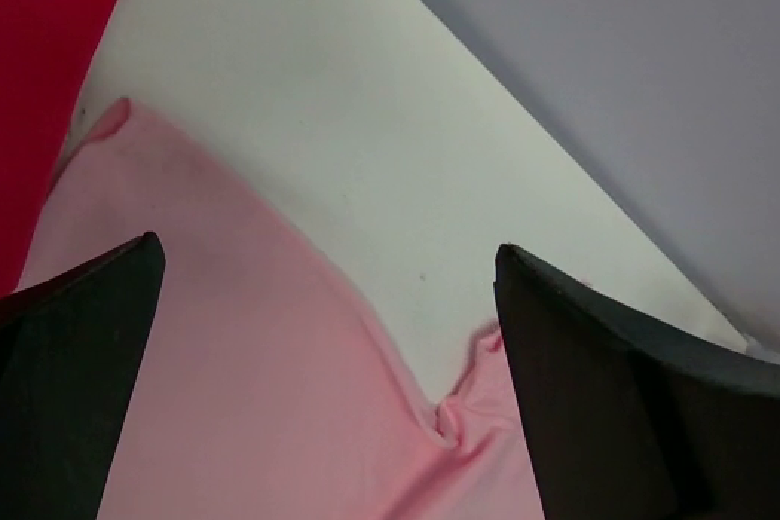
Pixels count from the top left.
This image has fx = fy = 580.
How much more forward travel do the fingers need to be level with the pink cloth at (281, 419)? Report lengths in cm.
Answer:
About 3.3 centimetres
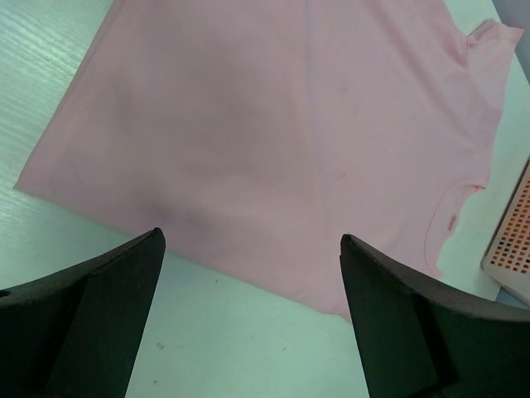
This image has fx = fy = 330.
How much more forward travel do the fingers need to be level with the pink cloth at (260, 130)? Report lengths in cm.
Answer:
About 18.3 centimetres
